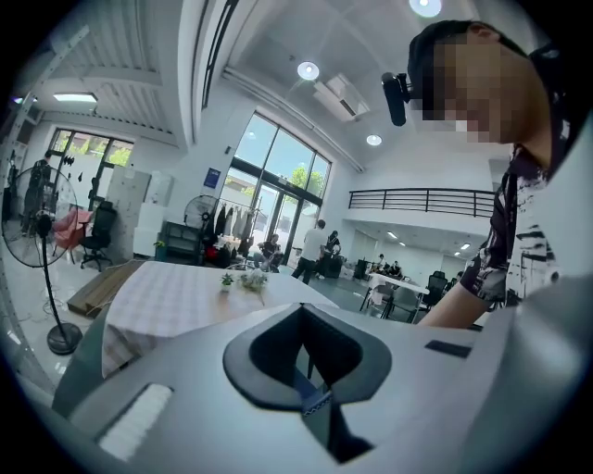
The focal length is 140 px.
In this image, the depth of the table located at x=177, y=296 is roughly 0.48 meters.
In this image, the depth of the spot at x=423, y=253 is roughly 5.41 meters.
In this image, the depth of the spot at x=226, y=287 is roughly 0.68 meters.
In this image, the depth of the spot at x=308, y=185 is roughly 5.00 meters.
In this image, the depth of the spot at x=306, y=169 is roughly 4.86 meters.
